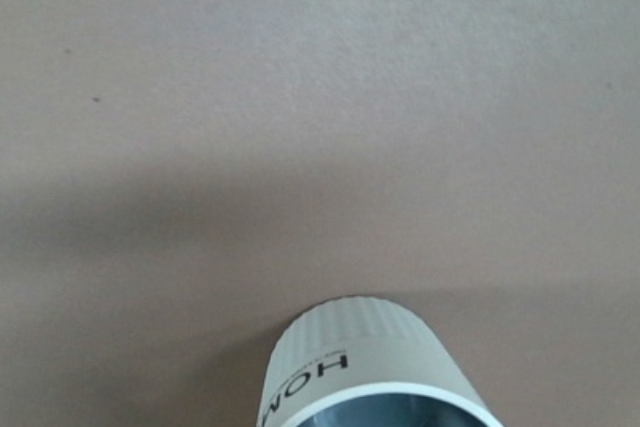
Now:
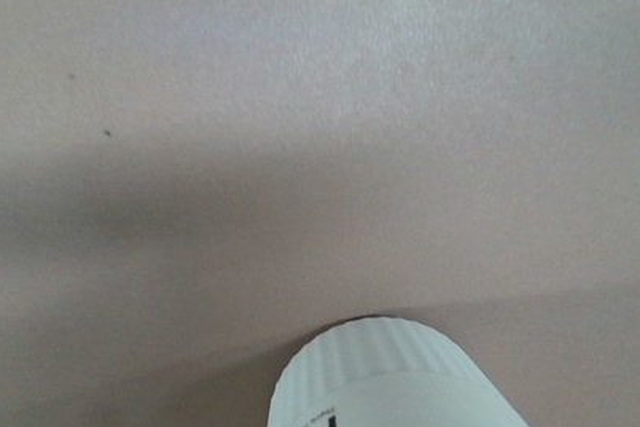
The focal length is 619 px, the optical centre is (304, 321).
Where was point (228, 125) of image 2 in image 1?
[198, 96]
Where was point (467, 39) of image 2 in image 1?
[398, 28]
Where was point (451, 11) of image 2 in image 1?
[385, 5]
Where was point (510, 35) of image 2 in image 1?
[434, 27]
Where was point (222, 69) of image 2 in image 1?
[193, 49]
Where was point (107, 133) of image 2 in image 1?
[97, 100]
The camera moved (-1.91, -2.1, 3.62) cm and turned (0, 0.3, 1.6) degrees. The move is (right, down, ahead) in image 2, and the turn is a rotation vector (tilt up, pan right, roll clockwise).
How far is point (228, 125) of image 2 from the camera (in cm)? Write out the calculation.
Same point in image 1: (198, 96)
Lens distortion: small
With the camera's turn undone = (198, 96) rotated by (0, -0.3, -1.6) degrees = (188, 99)
Shift in x = 188 − 228 = -40 px
Pixels from centre = 188 − 304 = -116 px
Depth = (focal length × move right − pixels from centre × move ahead) ÷ shift = (619 × (-1.91) − (-116) × 3.62) ÷ (-40) = (-1182.29 − (-419.92)) ÷ (-40) = -762.37 ÷ (-40) = 19.1 cm
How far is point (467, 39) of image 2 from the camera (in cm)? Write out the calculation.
Same point in image 1: (398, 28)
Lens distortion: small
With the camera's turn undone = (398, 28) rotated by (0, -0.3, -1.6) degrees = (386, 26)
Shift in x = 386 − 467 = -81 px
Pixels from centre = 386 − 304 = 82 px
Depth = (focal length × move right − pixels from centre × move ahead) ÷ shift = (619 × (-1.91) − 82 × 3.62) ÷ (-81) = (-1182.29 − 296.84) ÷ (-81) = -1479.13 ÷ (-81) = 18.3 cm
